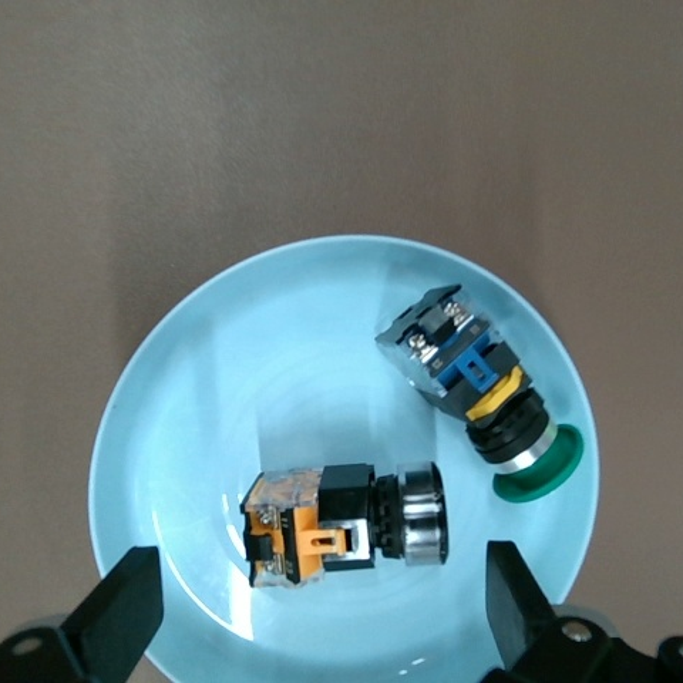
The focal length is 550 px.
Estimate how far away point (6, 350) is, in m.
0.193
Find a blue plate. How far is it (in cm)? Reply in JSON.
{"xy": [263, 373], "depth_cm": 20.6}
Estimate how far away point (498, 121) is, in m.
0.213
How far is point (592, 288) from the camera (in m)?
0.224
